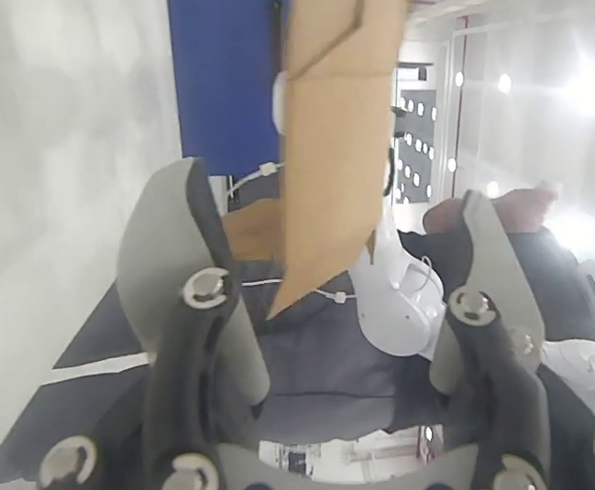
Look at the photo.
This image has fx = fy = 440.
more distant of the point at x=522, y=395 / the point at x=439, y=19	The point at x=439, y=19.
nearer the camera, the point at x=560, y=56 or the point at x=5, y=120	The point at x=5, y=120.
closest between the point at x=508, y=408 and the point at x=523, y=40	The point at x=508, y=408.
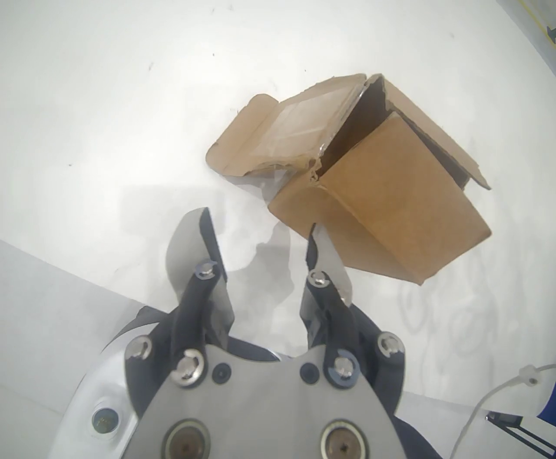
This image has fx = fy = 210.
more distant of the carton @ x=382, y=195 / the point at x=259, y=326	The point at x=259, y=326.
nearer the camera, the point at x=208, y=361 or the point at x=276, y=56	The point at x=208, y=361.
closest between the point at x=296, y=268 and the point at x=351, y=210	The point at x=351, y=210.
